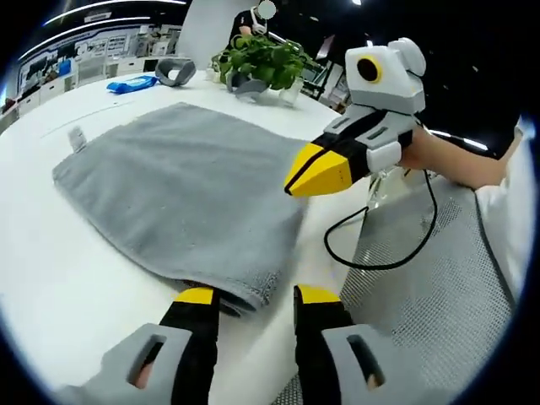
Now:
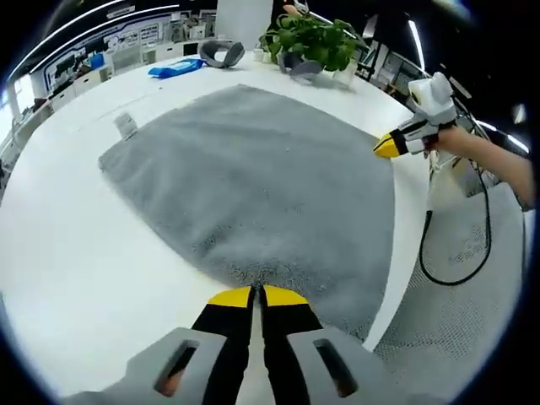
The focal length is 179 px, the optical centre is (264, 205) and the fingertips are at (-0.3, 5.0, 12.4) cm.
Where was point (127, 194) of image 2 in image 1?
[76, 202]
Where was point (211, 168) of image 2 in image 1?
[147, 178]
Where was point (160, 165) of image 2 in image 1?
[104, 176]
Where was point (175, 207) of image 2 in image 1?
[115, 213]
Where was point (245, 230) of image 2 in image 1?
[174, 232]
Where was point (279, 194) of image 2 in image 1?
[206, 200]
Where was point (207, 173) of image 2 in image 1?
[143, 183]
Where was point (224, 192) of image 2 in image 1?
[158, 200]
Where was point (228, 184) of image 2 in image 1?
[162, 193]
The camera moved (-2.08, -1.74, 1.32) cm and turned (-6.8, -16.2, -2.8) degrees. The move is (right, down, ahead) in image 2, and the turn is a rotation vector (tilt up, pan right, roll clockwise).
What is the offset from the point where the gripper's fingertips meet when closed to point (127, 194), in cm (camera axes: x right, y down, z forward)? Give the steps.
Same point in image 1: (76, 202)
Lens distortion: too large to triangulate
Depth ≈ 14.7 cm
Right of the camera ≈ -14.3 cm
Down from the camera ≈ -1.2 cm
Offset = (right, down, depth) − fingertips = (-14.3, -1.2, 14.7) − (-0.3, 5.0, 12.4) = (-14.0, -6.2, 2.3) cm
Between the fingers? no
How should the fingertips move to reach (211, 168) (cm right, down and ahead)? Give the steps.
Same point in image 1: (147, 178)
Lens distortion: too large to triangulate
Depth ≈ 18.1 cm
Right of the camera ≈ -5.6 cm
Down from the camera ≈ -3.9 cm
Offset = (right, down, depth) − fingertips = (-5.6, -3.9, 18.1) − (-0.3, 5.0, 12.4) = (-5.3, -8.9, 5.7) cm
Between the fingers? no
